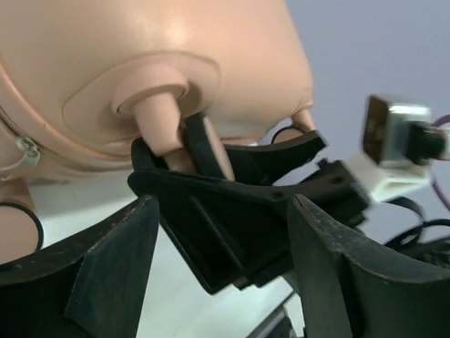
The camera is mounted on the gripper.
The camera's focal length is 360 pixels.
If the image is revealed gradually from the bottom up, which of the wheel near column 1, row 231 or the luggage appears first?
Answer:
the wheel
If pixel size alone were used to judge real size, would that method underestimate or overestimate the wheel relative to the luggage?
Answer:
underestimate
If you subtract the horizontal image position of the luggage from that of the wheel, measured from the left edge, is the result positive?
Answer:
no
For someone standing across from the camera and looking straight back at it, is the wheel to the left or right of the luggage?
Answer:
right
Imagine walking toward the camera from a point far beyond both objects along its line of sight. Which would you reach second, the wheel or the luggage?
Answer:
the luggage
